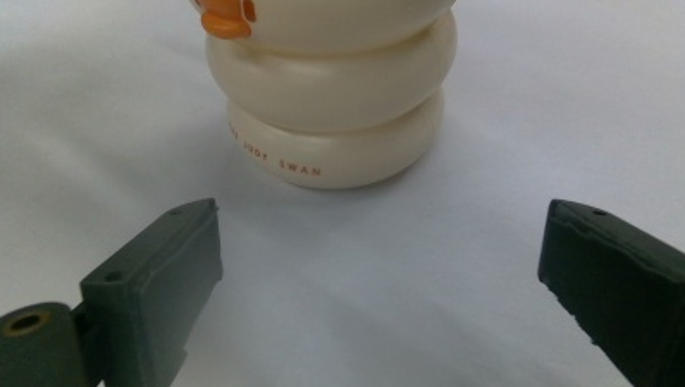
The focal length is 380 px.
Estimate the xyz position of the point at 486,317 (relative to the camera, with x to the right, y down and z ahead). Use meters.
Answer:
(0.049, 0.042, 0.128)

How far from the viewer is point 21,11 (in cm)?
30.8

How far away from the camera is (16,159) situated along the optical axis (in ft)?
0.623

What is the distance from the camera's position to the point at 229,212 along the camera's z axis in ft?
0.531

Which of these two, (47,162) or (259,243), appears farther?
(47,162)

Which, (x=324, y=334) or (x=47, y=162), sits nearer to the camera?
(x=324, y=334)

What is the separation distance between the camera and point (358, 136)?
0.461 feet

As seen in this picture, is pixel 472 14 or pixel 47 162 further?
pixel 472 14

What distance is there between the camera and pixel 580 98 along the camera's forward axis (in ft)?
0.669

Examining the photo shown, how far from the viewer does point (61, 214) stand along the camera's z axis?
165 mm

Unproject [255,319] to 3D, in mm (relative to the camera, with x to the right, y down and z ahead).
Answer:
(-30, 44, 131)

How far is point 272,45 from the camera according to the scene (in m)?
0.113

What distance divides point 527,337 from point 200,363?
0.107 meters

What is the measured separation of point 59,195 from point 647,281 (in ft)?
0.700

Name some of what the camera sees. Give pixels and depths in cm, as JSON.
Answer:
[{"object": "pot", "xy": [333, 97], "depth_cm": 12.3}, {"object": "orange beak-like knob", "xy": [226, 11], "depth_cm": 10.5}]

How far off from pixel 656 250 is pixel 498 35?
0.226 m

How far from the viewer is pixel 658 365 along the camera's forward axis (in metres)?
0.063

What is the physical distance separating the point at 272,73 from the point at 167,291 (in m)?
0.078
